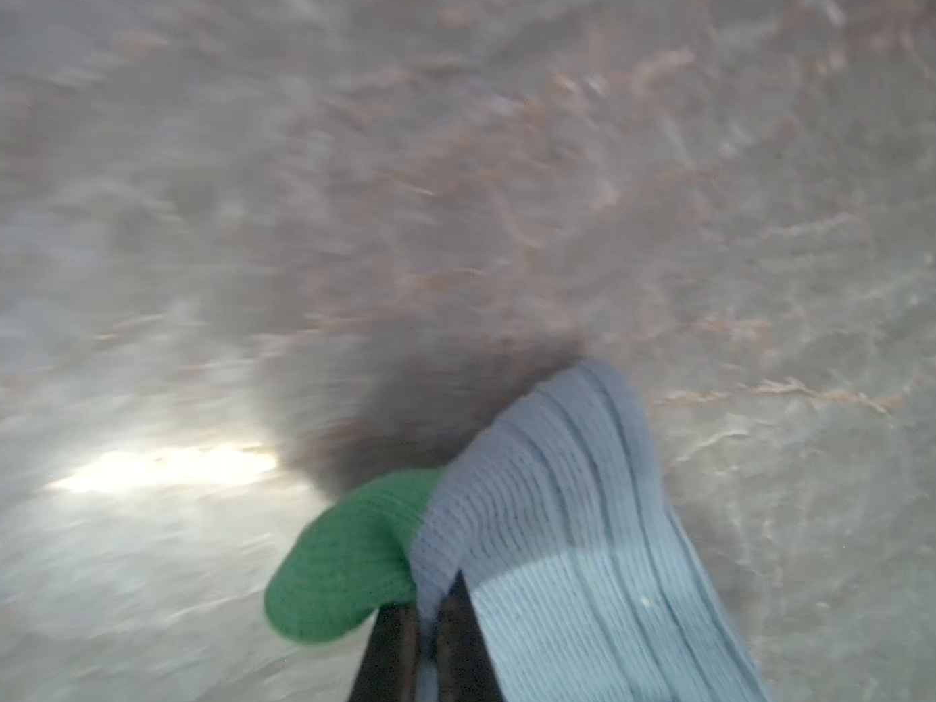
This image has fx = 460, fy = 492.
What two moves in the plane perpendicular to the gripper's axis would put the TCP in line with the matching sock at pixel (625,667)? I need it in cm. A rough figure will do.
5 to the right / 4 down

